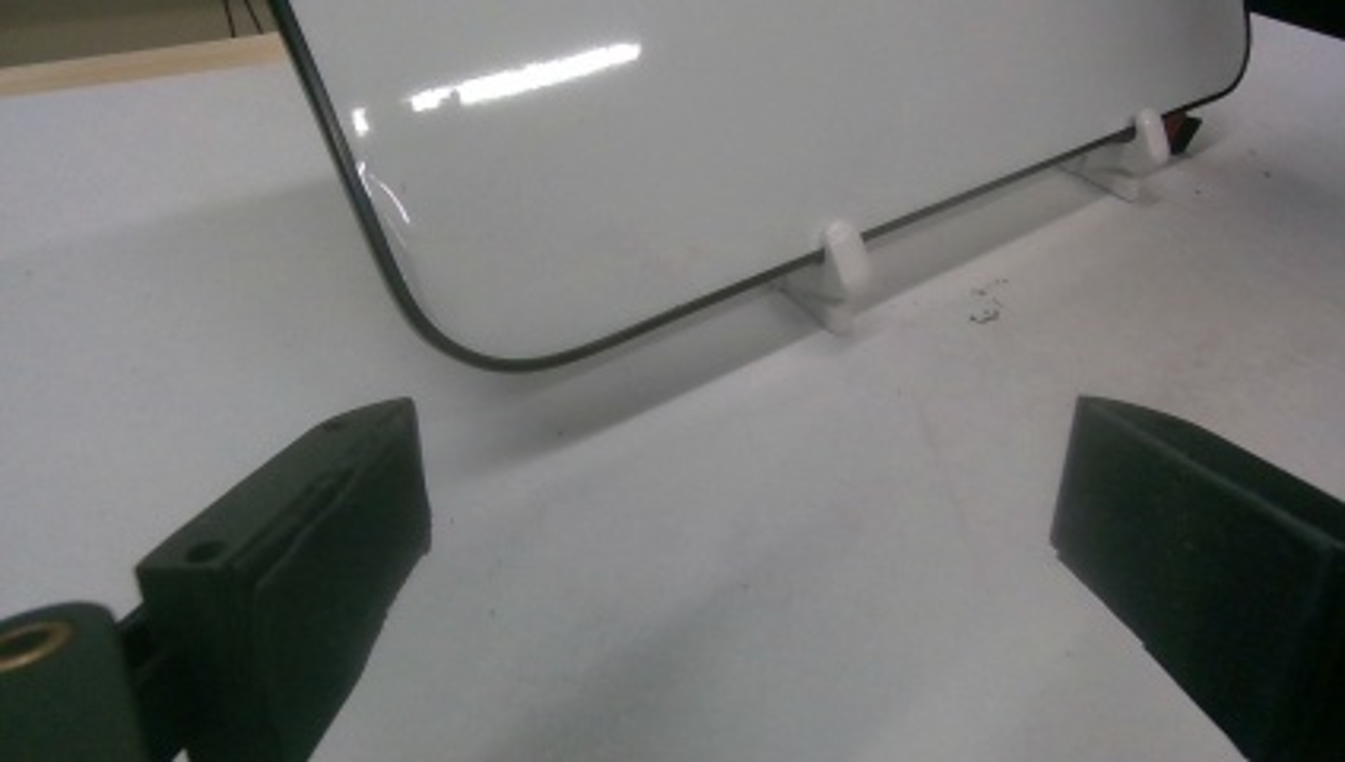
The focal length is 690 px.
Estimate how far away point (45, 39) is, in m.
0.965
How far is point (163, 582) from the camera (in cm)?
5.7
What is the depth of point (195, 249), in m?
0.231
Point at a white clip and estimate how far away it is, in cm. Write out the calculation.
Position in the image: (823, 287)
Edges: (809, 313), (865, 249)
Span in pixels = √((865 − 809)² + (313 − 249)²) = 85 px
Physical span ≈ 2.8 cm
Depth = focal length × physical span ÷ span in pixels = 690 × 2.8 ÷ 85 = 22.7 cm
